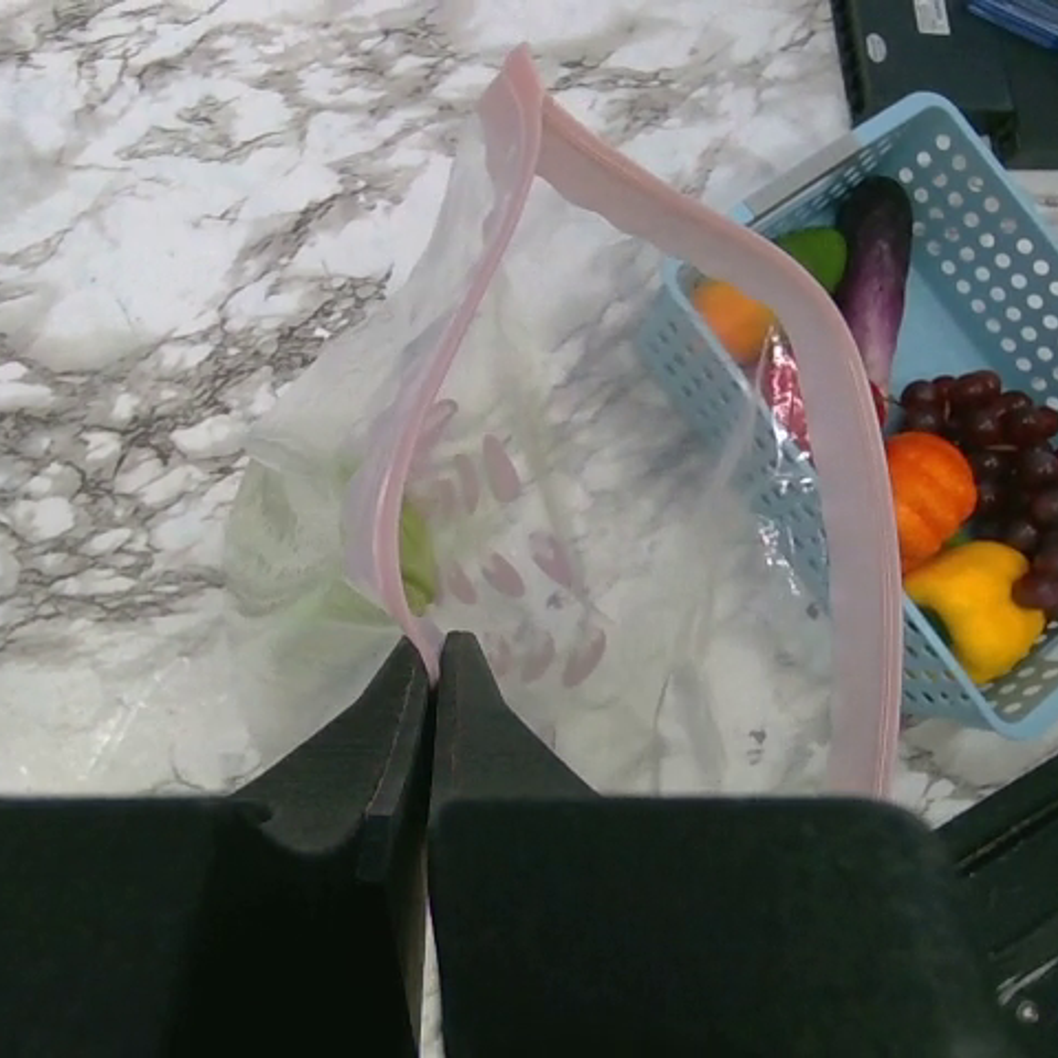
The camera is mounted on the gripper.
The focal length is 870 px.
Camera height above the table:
18.2 inches
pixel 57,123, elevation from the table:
0.0 inches
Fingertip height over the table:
12.3 inches
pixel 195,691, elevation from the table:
0.0 inches
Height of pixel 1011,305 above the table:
1.7 inches
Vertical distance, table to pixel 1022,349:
1.2 inches
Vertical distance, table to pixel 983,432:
2.4 inches
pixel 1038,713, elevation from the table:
3.2 inches
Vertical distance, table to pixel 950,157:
2.8 inches
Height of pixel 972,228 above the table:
2.1 inches
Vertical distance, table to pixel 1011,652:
2.8 inches
